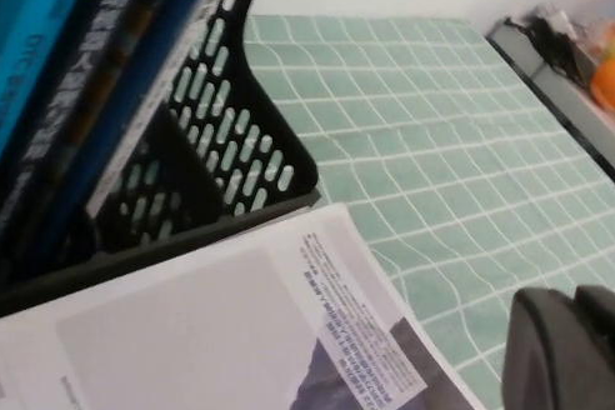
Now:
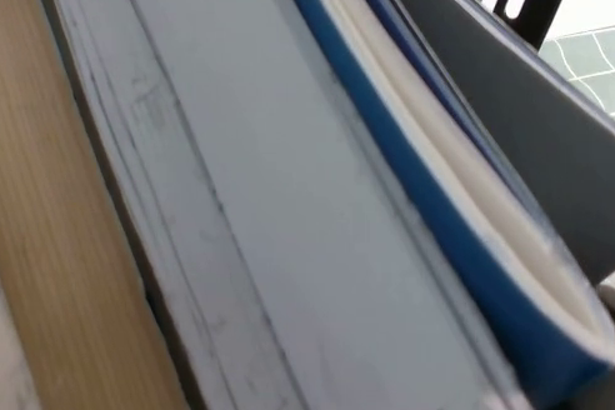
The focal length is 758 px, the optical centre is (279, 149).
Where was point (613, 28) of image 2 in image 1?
[363, 10]
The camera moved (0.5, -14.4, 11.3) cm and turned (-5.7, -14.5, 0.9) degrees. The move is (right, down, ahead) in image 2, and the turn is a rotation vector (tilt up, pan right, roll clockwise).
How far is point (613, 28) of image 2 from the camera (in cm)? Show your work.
In image 1: (363, 10)
Lens distortion: small
Without the rotation = (363, 10) rotated by (5.7, 14.5, -0.9) degrees = (569, -85)
Disparity in y = -85 - 28 = -113 px
Pixels from centre = -85 - 149 = -234 px
Depth = (focal length · move down - pixels from centre · move ahead) / disparity = (758 · (-14.4) - (-234) · 11.3) / (-113) = (-10915.2 - (-2644.2)) / (-113) = -8271 / (-113) = 73.2 cm
